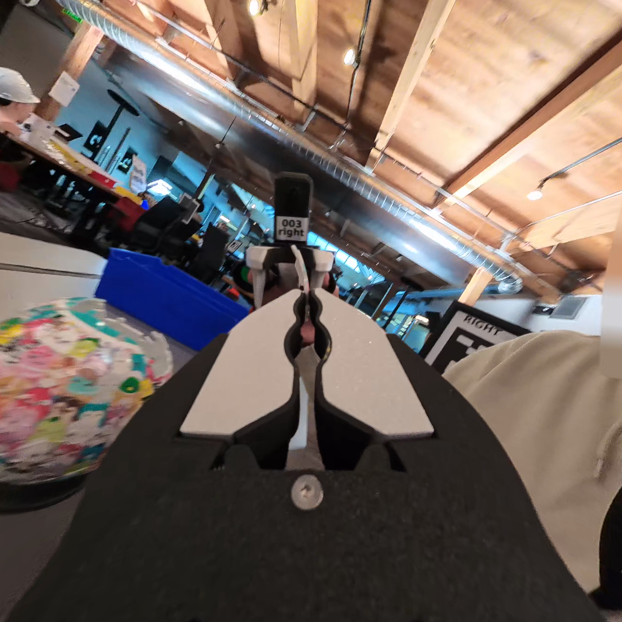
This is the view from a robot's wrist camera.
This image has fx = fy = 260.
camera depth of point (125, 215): 2.59 meters
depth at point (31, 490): 0.18 meters
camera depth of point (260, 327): 0.10 meters
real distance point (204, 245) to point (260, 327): 2.28 meters
